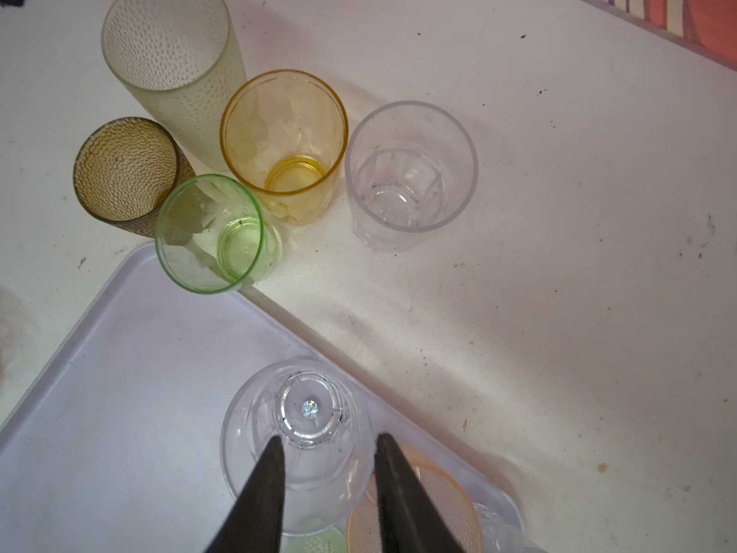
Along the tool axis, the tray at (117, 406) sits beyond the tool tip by 12.2 cm.
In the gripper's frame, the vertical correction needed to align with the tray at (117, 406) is 11.8 cm down.
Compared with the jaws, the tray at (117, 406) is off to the left.
